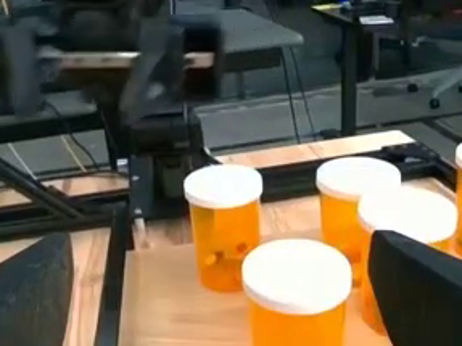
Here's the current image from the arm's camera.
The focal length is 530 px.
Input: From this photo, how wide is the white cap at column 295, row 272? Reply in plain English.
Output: The white cap at column 295, row 272: about 4.5 cm.
